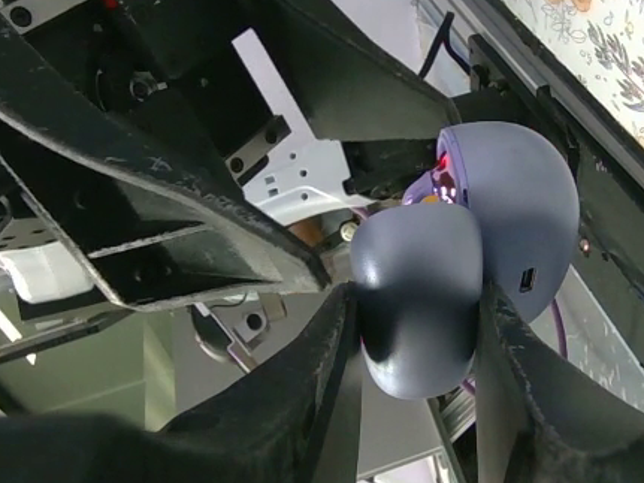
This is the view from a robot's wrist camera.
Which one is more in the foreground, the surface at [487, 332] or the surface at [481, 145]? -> I'd say the surface at [487, 332].
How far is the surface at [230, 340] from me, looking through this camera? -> I'd say 843 millimetres.
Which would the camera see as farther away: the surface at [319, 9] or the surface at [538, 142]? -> The surface at [319, 9] sits farther back.
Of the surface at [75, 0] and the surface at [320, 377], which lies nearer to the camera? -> Should be the surface at [320, 377].
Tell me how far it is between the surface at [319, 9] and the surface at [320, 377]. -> Best guess: 165 millimetres.
